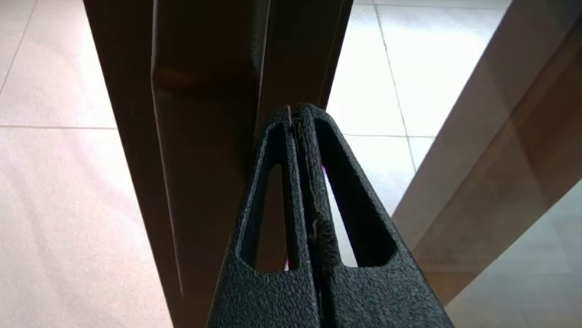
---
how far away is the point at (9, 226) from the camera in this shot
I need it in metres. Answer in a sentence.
The camera is separated from the point at (9, 226) by 1.15m.
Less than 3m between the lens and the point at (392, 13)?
yes
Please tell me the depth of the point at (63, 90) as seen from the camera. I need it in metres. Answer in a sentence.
Judging by eye, the point at (63, 90) is 1.39m from the camera.
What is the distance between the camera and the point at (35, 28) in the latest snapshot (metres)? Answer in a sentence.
The camera is separated from the point at (35, 28) in the latest snapshot by 1.51m.
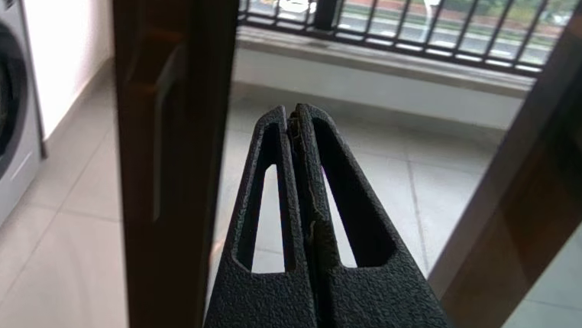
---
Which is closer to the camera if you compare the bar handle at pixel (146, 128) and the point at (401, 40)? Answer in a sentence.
Of the bar handle at pixel (146, 128) and the point at (401, 40), the lower depth value goes to the bar handle at pixel (146, 128).
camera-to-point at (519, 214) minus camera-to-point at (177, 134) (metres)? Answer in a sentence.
Along the optical axis, the point at (519, 214) is offset behind the point at (177, 134) by 0.06m.
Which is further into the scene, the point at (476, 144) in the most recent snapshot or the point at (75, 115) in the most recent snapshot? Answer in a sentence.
Between the point at (75, 115) in the most recent snapshot and the point at (476, 144) in the most recent snapshot, the one that lies farther from the camera is the point at (476, 144) in the most recent snapshot.
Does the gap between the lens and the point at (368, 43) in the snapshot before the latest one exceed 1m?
yes
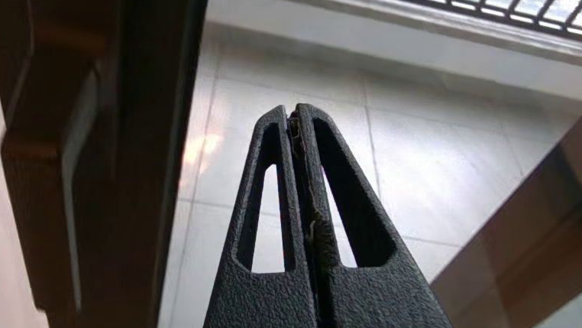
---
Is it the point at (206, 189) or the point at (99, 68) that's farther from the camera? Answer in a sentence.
Of the point at (206, 189) and the point at (99, 68), the one with the larger depth is the point at (206, 189).
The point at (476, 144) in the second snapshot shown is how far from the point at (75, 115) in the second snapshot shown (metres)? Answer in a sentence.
The real-world distance between the point at (75, 115) in the second snapshot shown and the point at (476, 144) in the second snapshot shown is approximately 1.66m.
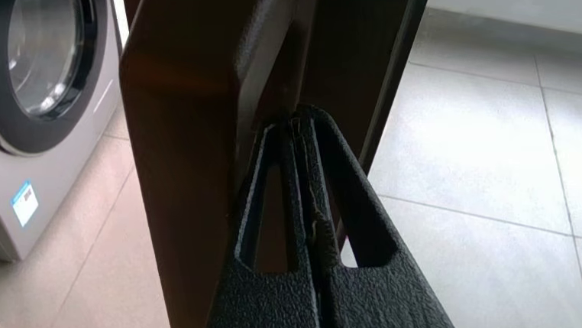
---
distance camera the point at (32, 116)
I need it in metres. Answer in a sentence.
The z-distance from the camera to the point at (32, 116) is 0.95m.
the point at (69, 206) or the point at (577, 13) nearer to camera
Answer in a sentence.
Comparing the point at (69, 206) with the point at (577, 13), the nearer to the camera is the point at (69, 206).
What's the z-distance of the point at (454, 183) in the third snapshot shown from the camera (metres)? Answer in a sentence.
The estimated depth of the point at (454, 183) in the third snapshot shown from the camera is 1.76m.
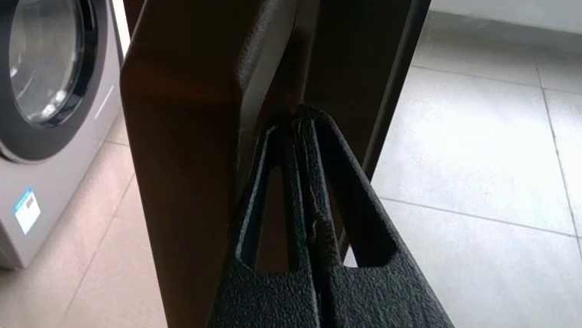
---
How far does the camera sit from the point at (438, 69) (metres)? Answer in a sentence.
The distance between the lens and the point at (438, 69) is 1.71m.
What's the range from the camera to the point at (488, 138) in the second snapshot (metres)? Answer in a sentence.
Seen from the camera, the point at (488, 138) in the second snapshot lies at a depth of 2.18m.
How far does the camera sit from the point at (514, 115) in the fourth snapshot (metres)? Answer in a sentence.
The z-distance from the camera to the point at (514, 115) in the fourth snapshot is 1.60m.
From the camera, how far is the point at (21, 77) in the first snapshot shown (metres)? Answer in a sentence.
Measured from the camera, the point at (21, 77) in the first snapshot shown is 1.40m away.
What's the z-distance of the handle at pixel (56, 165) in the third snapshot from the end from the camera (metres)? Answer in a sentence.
The camera sees the handle at pixel (56, 165) in the third snapshot from the end at a depth of 0.16m.
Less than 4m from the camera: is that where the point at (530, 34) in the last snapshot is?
yes
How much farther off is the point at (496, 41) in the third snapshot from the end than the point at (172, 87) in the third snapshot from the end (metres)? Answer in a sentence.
Behind the point at (172, 87) in the third snapshot from the end, at a greater camera distance, sits the point at (496, 41) in the third snapshot from the end, by 1.75m.
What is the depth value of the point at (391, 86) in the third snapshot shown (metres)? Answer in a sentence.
The distance from the camera to the point at (391, 86) in the third snapshot shown is 2.03m.
